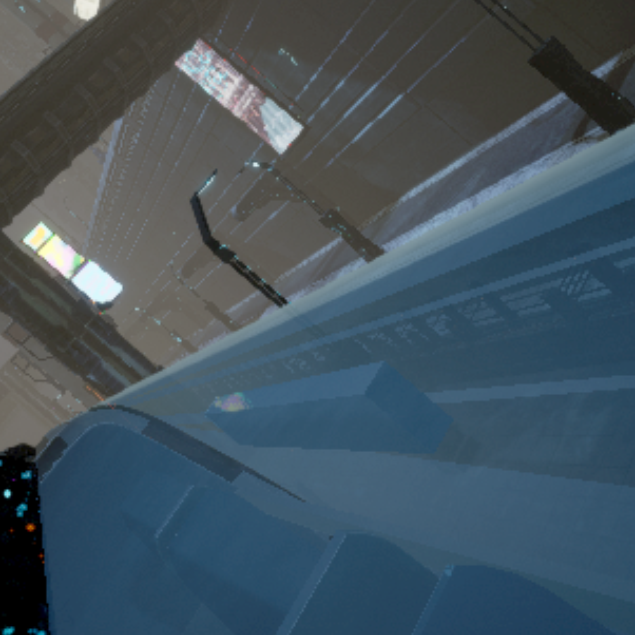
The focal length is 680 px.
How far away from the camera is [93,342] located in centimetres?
2141

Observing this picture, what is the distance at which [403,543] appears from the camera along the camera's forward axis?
3229 millimetres

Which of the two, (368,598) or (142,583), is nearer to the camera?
(368,598)

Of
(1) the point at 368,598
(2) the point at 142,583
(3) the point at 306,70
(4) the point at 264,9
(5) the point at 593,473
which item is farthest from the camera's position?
(3) the point at 306,70

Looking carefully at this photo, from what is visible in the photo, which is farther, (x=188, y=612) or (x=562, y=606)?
(x=188, y=612)

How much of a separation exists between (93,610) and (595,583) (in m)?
4.97

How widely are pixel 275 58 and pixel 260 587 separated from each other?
24.7 metres

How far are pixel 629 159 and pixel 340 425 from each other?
12.6 metres

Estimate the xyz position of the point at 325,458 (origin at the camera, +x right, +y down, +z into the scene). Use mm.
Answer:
(81, 2920, 15453)

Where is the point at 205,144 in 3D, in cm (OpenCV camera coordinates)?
(-592, -912, 3391)

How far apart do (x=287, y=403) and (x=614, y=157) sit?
43.0ft

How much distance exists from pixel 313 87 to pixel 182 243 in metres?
25.4

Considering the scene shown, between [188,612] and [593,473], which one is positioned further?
[593,473]

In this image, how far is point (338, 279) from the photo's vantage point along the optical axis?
2690 centimetres

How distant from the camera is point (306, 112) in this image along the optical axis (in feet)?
87.3

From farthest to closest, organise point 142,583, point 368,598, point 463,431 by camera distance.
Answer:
point 463,431 > point 142,583 > point 368,598

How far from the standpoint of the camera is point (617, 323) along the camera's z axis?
878cm

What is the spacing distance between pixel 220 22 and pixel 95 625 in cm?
2373

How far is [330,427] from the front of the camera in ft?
7.81

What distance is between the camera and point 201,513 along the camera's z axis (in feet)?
11.0

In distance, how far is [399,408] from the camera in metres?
1.96

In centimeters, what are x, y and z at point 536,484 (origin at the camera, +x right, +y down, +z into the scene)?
(264, 195, 917)

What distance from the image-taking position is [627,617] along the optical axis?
7.14 feet
